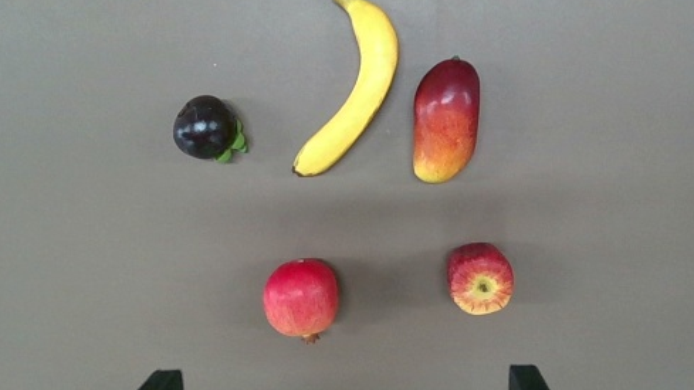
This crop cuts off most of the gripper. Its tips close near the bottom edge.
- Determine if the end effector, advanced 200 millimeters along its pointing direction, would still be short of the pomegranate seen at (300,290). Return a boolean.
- true
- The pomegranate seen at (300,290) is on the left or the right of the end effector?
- left
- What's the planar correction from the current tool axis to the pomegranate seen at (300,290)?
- 73 millimeters left / 86 millimeters down
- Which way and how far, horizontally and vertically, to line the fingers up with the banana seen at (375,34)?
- 1 millimeter right, 161 millimeters up
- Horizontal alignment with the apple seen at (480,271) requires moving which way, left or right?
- right
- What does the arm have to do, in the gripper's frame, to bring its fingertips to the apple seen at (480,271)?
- 102 millimeters right / 66 millimeters down / 364 millimeters forward
